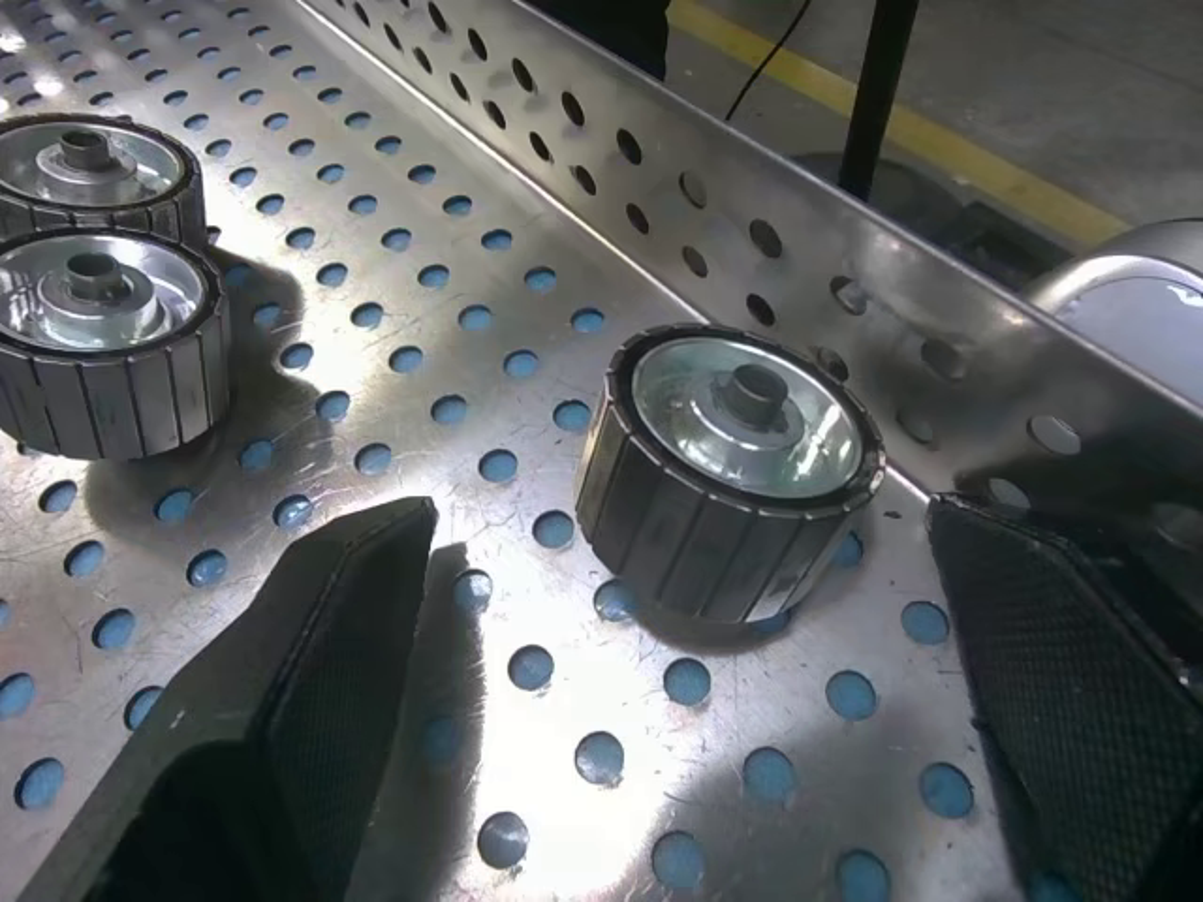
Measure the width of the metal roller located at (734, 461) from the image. Something like 1.4 inches.
